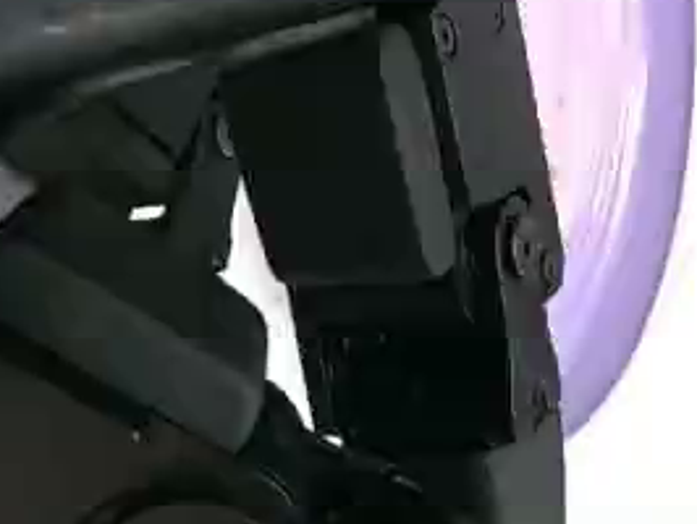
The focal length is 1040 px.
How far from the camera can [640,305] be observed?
0.34 m

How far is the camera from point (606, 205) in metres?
0.34

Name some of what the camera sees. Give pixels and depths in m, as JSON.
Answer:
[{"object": "plate", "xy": [614, 19], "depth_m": 0.326}]

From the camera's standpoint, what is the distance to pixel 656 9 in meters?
0.34

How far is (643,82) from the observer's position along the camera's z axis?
1.118 ft
